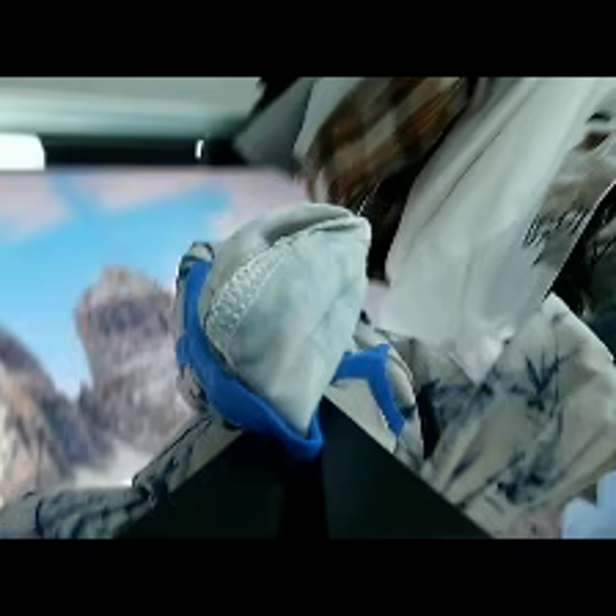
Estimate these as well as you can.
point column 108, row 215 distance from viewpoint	0.706 m.
